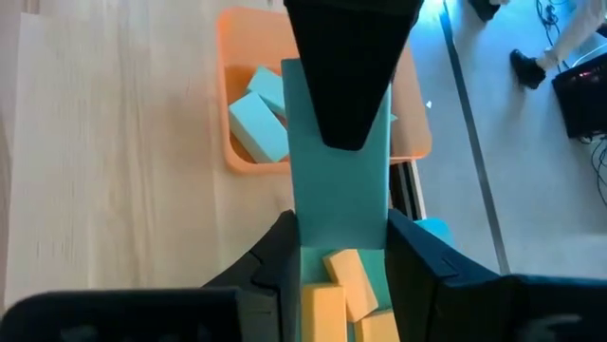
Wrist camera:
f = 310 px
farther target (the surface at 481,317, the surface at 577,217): surface at 577,217
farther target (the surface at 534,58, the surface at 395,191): surface at 534,58
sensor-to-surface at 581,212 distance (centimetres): 197
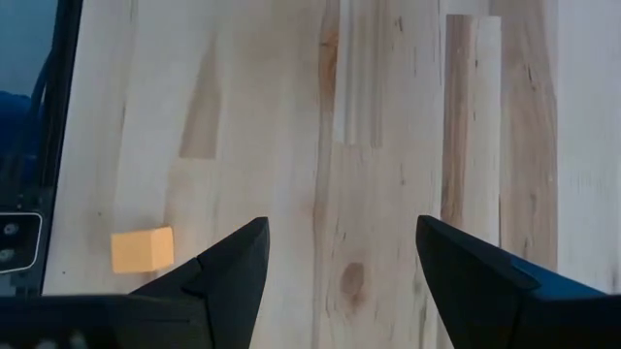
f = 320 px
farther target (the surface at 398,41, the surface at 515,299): surface at 398,41
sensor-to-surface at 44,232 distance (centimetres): 25
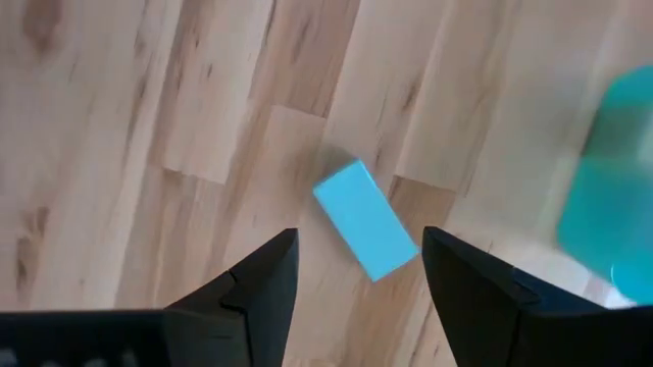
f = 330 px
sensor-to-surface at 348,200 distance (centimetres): 17
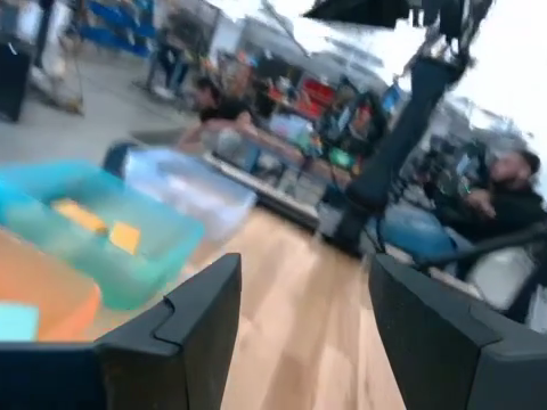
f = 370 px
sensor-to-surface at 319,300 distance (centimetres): 52
